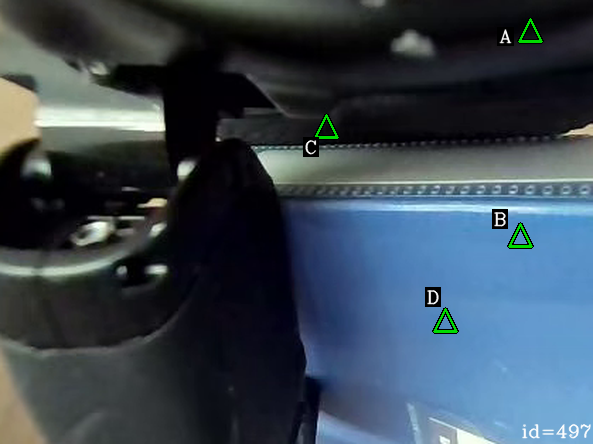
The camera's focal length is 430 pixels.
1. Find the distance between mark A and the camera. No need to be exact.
About 4 centimeters.
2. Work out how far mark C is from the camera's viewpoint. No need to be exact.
About 8 centimeters.
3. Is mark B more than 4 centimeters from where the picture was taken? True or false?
True.
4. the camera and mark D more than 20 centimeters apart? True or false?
False.
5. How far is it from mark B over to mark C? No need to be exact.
About 4 centimeters.
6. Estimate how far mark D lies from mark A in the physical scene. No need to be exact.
About 5 centimeters.
